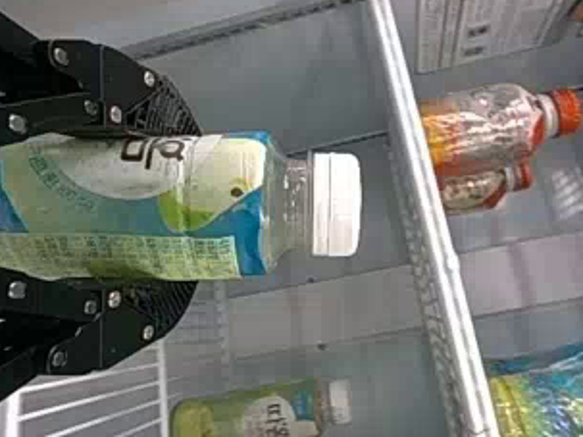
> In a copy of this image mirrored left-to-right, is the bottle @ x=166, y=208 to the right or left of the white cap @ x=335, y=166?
right
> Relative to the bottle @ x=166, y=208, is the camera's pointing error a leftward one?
no
